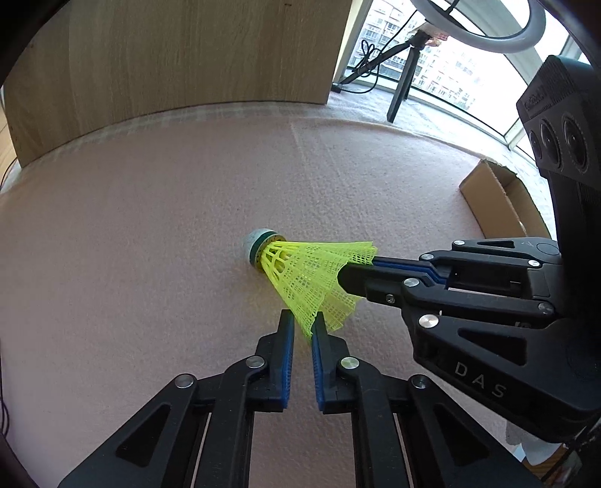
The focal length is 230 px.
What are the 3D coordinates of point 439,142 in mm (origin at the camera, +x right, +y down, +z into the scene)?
(253, -209, 333)

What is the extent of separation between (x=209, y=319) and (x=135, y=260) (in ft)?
0.25

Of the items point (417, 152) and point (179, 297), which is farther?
point (417, 152)

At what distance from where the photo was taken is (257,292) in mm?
154

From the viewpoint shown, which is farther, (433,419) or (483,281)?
(483,281)

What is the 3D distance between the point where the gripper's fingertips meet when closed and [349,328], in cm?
4.6

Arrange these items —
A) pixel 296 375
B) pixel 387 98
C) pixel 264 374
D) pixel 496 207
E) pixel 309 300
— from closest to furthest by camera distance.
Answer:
pixel 264 374 → pixel 309 300 → pixel 296 375 → pixel 496 207 → pixel 387 98

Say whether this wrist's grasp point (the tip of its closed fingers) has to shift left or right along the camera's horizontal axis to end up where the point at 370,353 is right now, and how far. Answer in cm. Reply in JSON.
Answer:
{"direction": "right", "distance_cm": 4.9}

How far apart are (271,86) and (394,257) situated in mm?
267

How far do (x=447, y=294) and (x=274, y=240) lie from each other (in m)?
0.10

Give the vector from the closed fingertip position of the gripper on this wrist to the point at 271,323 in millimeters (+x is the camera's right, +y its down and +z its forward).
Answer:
(-20, 10, 17)

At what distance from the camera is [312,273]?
0.386ft

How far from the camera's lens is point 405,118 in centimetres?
34.8

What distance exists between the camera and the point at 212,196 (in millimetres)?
180

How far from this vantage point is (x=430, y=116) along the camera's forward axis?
0.40 meters

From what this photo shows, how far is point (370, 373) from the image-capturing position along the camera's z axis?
69 mm

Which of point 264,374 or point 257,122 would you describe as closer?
point 264,374

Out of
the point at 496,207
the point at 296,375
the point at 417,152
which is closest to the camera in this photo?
the point at 296,375

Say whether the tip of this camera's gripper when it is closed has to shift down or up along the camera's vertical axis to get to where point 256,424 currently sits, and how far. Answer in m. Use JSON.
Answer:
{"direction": "down", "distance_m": 0.071}

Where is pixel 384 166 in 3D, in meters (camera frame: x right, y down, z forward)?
(0.097, -0.106, 0.247)

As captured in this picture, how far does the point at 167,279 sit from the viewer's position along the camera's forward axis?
0.14 metres

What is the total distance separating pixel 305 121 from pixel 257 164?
10.7 cm

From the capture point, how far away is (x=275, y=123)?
24.3 centimetres

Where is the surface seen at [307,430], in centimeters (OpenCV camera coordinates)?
(0.3, 11.3, 11.9)

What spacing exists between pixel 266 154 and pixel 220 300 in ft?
0.49

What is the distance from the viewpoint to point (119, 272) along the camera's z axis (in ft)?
0.44

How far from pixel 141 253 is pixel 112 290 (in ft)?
0.12
